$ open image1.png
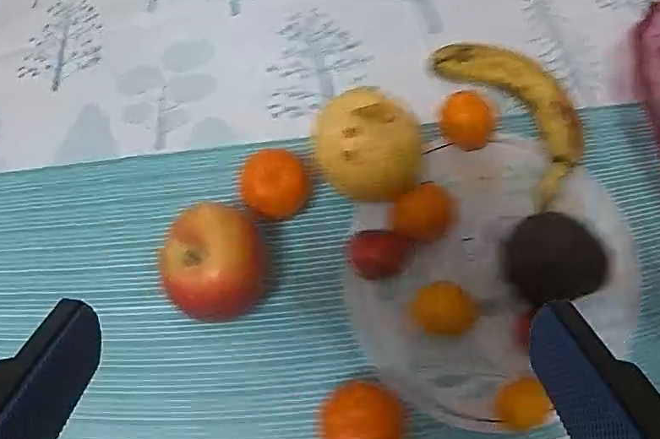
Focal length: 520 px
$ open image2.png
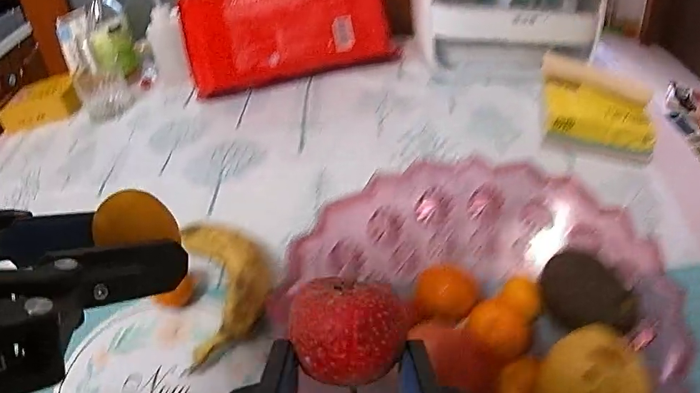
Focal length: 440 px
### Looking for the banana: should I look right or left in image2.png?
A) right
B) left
B

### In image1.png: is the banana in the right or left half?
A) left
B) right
B

